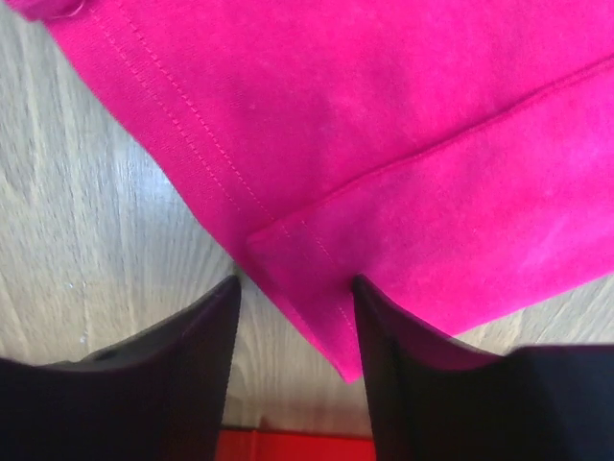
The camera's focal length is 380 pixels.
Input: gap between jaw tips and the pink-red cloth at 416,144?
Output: Measured at the fingertips, my distance to the pink-red cloth at 416,144 is 3 inches.
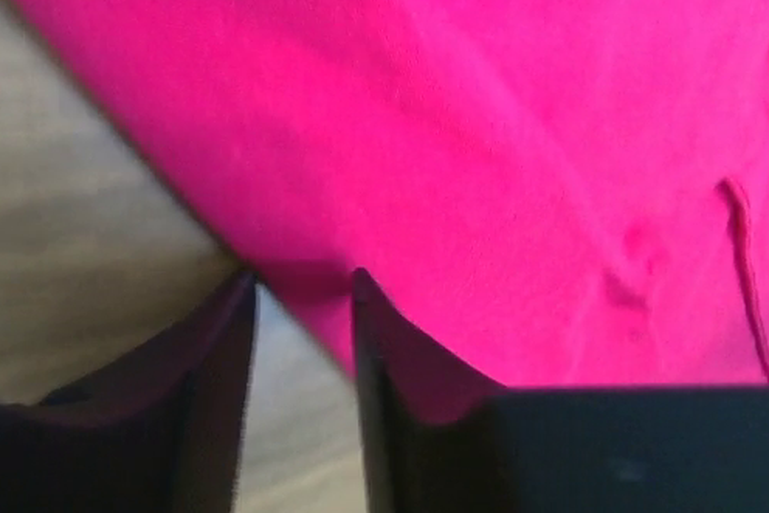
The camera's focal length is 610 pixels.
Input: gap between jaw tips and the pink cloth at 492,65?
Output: Measured at the fingertips, my distance to the pink cloth at 492,65 is 3 inches.
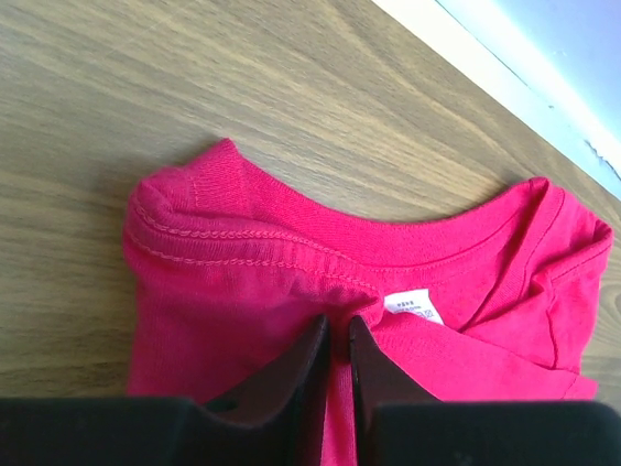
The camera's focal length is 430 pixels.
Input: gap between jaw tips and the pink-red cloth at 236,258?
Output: Measured at the fingertips, my distance to the pink-red cloth at 236,258 is 2 inches.
